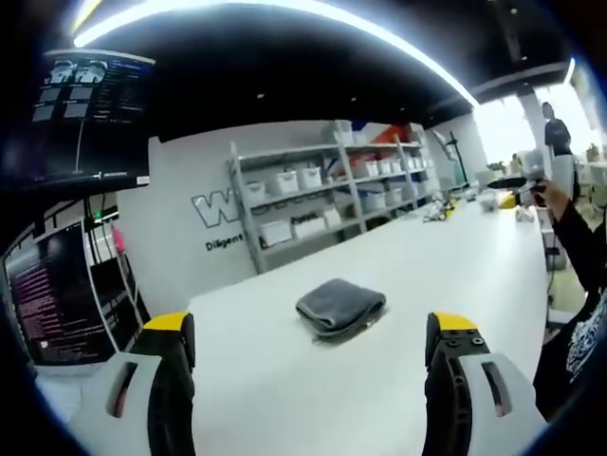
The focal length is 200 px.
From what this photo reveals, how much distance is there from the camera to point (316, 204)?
3.240 meters

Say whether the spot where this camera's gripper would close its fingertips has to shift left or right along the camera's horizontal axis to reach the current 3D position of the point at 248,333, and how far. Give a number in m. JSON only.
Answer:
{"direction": "left", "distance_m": 0.159}

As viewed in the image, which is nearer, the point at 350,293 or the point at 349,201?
the point at 350,293

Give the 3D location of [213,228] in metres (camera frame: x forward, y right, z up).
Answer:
(2.510, -1.248, -0.012)

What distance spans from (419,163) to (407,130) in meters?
1.341

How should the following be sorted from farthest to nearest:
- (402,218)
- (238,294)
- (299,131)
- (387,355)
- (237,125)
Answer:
(299,131) → (237,125) → (402,218) → (238,294) → (387,355)

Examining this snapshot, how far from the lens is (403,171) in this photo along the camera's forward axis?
11.383 feet

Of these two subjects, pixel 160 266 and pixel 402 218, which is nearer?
pixel 402 218

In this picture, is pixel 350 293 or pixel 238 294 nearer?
pixel 350 293

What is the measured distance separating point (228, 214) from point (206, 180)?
0.569m

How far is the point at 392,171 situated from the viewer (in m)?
3.340

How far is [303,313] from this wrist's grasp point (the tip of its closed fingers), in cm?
40.3

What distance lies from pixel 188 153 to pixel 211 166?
1.365ft

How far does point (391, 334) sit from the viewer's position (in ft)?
1.118

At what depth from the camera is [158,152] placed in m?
2.123

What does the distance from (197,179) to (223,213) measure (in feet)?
2.015

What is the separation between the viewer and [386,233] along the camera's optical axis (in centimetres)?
126.5

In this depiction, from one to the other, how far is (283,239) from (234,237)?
26.87 inches

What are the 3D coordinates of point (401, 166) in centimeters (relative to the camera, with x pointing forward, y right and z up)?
(353.6, 187.5, 119.9)

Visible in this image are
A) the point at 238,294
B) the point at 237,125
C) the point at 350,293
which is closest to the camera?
the point at 350,293

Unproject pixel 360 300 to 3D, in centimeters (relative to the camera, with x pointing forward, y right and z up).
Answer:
(42.8, 12.4, -16.7)

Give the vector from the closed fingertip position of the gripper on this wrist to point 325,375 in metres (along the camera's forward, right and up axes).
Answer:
(0.160, 0.036, -0.210)

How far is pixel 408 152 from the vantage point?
4.131 m

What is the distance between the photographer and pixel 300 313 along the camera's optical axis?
50.3 cm

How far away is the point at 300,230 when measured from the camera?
2.700m

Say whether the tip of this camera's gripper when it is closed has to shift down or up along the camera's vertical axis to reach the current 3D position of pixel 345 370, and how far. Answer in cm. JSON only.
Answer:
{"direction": "down", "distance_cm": 20.0}

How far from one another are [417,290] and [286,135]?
3.198 m
